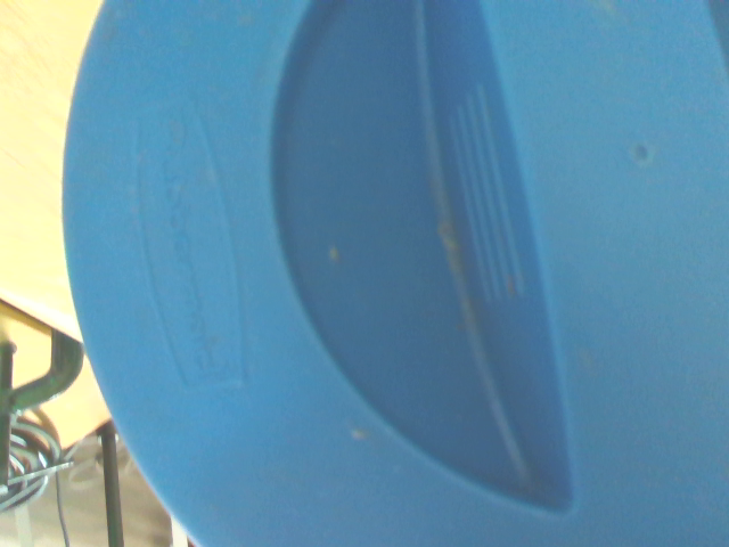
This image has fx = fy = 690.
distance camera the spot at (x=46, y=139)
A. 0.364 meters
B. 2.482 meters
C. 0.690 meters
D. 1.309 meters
A
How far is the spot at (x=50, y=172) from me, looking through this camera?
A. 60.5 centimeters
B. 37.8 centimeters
B
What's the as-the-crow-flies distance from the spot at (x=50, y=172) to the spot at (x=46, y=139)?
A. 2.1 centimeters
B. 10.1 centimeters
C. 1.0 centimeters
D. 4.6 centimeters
A
